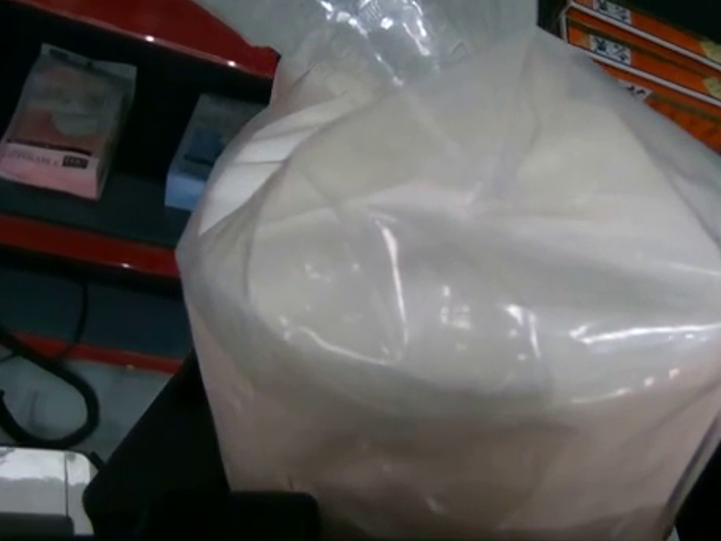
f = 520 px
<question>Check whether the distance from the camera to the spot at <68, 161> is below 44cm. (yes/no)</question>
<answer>no</answer>
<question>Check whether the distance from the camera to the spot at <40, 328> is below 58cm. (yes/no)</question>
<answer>no</answer>
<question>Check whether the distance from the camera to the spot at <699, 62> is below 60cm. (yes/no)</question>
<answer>yes</answer>
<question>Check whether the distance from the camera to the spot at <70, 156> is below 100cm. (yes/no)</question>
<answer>yes</answer>
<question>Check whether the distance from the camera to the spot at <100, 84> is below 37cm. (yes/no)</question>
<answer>no</answer>
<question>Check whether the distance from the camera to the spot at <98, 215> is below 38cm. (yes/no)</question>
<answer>no</answer>
